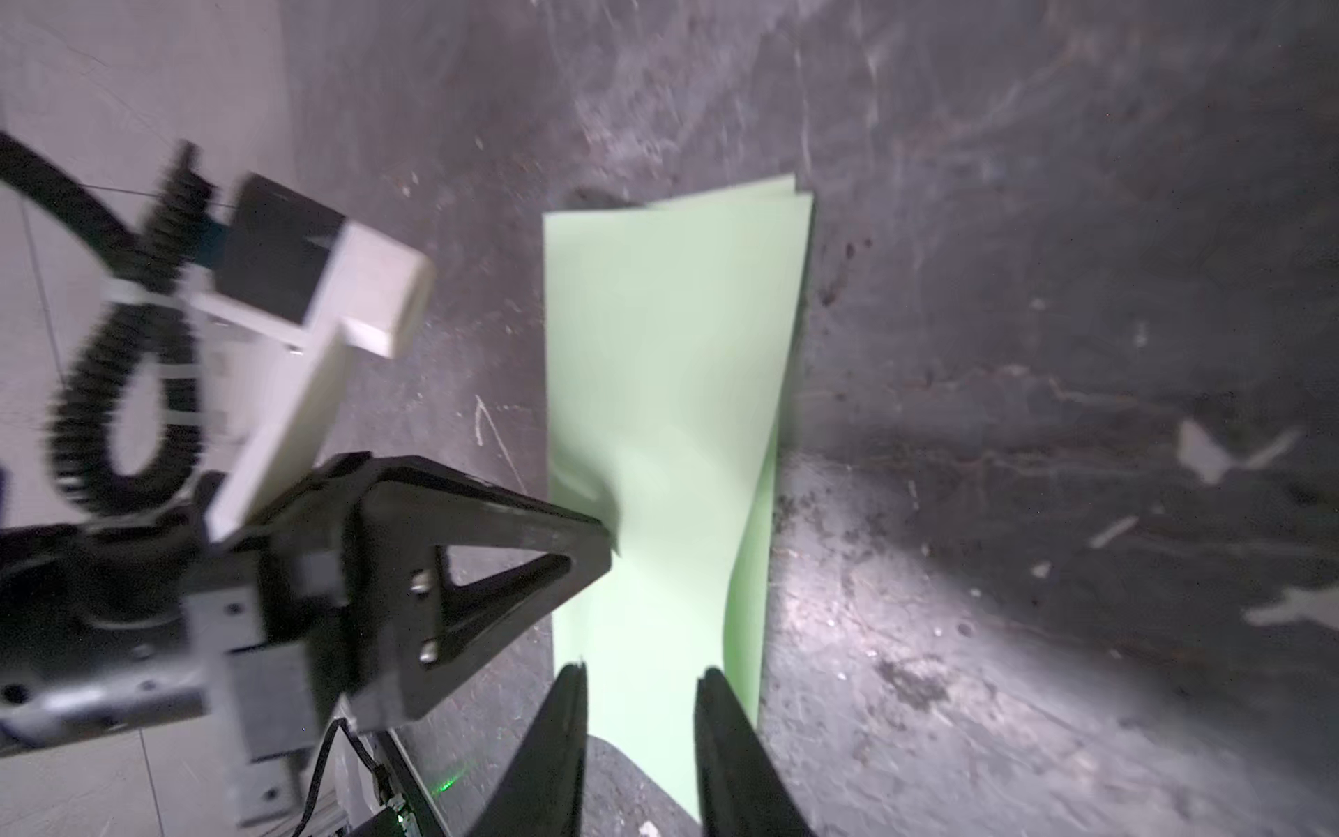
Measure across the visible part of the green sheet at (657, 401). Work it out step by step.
Real span ~ 19.6 cm
Opposite edges: (620, 748), (679, 198)
Span in the image = sqrt((679 - 620)**2 + (748 - 198)**2) = 553 px
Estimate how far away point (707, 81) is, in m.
0.127
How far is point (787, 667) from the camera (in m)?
0.133
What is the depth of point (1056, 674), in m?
0.091
